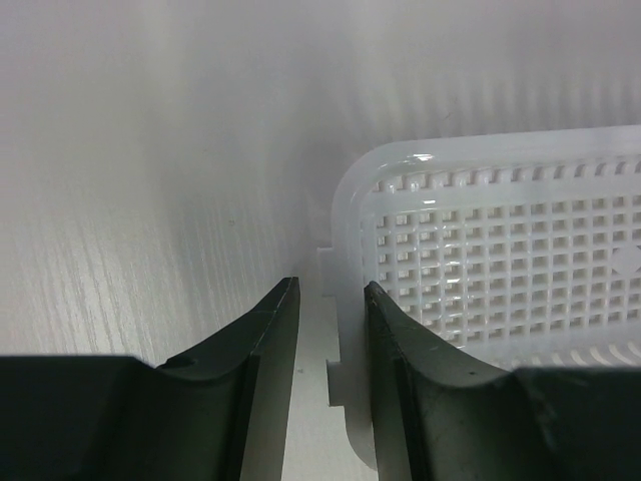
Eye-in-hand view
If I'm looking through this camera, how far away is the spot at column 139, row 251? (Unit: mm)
143 mm, roughly.

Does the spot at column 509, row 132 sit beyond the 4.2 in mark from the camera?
Yes

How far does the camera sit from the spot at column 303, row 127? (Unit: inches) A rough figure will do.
Roughly 6 in from the viewpoint.

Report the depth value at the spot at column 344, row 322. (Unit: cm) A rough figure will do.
Roughly 14 cm.

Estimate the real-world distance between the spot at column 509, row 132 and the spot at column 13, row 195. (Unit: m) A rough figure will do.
About 0.18 m apart.

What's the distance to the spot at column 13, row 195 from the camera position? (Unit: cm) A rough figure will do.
Close to 13 cm.

